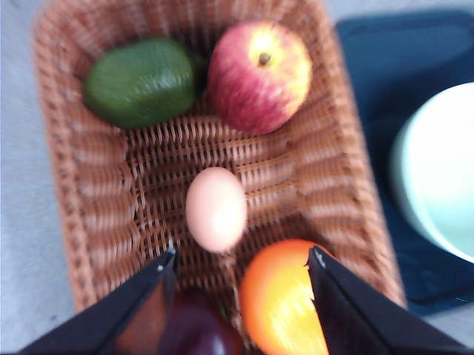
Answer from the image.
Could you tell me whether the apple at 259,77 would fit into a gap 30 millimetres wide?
No.
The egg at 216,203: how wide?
The egg at 216,203 measures 42 millimetres across.
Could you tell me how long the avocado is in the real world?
Physically, the avocado is about 85 millimetres in length.
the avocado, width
The true width of the avocado is 52 millimetres.
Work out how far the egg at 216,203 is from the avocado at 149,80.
Between the egg at 216,203 and the avocado at 149,80, the distance is 90 millimetres.
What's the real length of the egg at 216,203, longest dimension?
The overall length of the egg at 216,203 works out to 59 millimetres.
